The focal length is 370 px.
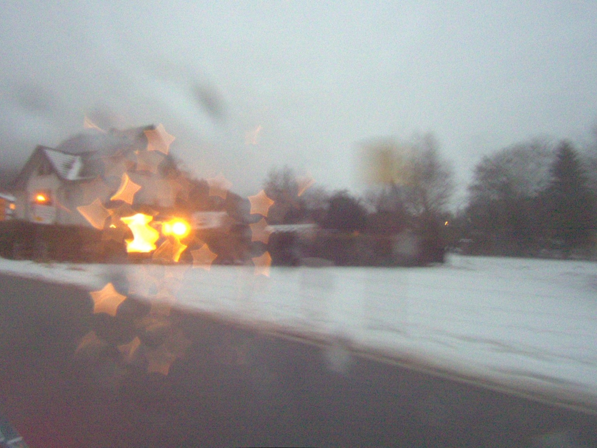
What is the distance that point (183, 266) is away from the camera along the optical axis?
81.6ft

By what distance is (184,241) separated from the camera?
2567cm

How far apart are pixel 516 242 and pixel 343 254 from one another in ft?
112

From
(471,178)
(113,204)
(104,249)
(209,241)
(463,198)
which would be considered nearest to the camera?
(104,249)

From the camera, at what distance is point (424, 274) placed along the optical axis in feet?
77.2

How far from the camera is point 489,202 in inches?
1881

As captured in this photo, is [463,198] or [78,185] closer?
[78,185]

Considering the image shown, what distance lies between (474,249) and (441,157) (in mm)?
18956

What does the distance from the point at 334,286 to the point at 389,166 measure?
44.7 ft

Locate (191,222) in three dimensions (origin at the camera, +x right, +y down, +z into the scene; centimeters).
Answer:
(-1056, -16, 3627)

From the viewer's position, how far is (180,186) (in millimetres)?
37450

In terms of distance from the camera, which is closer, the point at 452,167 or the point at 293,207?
the point at 452,167

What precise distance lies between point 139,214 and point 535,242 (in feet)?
150

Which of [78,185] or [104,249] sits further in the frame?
[78,185]

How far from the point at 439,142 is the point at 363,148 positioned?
105 feet

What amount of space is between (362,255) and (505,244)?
97.8ft

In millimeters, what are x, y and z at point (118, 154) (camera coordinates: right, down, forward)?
(-14956, -5636, 30260)

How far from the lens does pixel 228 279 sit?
1952 centimetres

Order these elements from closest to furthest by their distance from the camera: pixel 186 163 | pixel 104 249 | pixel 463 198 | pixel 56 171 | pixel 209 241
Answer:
1. pixel 104 249
2. pixel 209 241
3. pixel 56 171
4. pixel 463 198
5. pixel 186 163

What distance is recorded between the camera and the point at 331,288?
59.0ft

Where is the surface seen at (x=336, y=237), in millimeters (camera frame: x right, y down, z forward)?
(2753, 936, 27083)

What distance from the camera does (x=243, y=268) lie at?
25.0 meters

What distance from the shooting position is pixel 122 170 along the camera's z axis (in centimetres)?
3208
